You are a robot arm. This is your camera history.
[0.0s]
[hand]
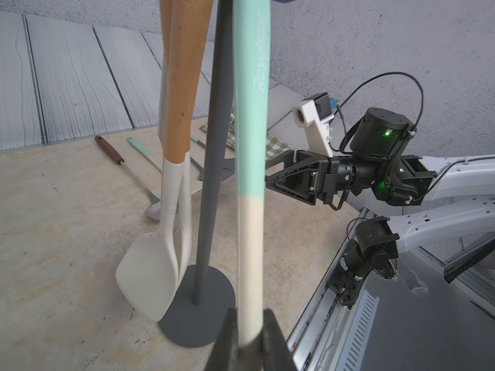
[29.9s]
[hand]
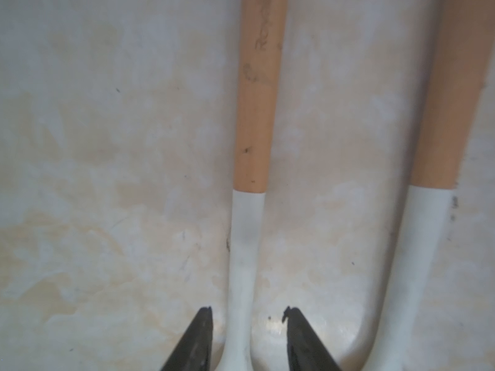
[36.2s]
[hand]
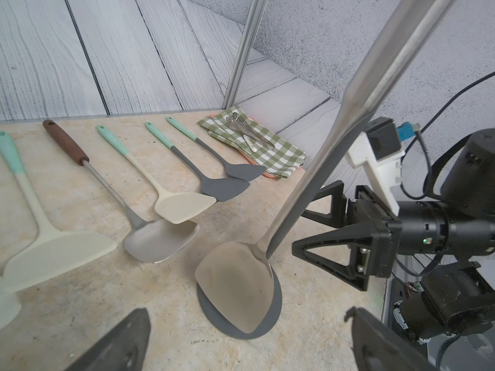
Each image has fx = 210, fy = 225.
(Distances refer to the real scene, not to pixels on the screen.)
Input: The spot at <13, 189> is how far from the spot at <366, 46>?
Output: ~78.8cm
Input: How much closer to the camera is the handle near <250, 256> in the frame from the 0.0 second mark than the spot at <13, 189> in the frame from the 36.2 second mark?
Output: 22.0cm
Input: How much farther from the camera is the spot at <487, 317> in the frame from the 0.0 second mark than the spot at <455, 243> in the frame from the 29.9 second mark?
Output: 45.8cm
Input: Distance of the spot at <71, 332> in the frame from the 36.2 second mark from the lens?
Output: ~20.4cm
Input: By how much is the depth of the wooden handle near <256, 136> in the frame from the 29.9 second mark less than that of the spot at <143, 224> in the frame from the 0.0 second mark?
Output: 34.3cm
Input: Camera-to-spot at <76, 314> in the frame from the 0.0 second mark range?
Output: ~30.1cm
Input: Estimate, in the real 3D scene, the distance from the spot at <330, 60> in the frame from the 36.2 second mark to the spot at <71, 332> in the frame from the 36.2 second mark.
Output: ~77.3cm
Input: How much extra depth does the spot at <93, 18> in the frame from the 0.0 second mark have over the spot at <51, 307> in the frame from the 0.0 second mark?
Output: ~21.8cm
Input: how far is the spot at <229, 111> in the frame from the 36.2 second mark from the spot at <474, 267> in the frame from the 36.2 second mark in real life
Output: ~68.2cm
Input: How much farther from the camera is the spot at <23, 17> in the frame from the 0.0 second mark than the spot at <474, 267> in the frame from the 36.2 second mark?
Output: 12.0cm
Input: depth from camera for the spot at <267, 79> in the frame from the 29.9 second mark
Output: ~9.4cm
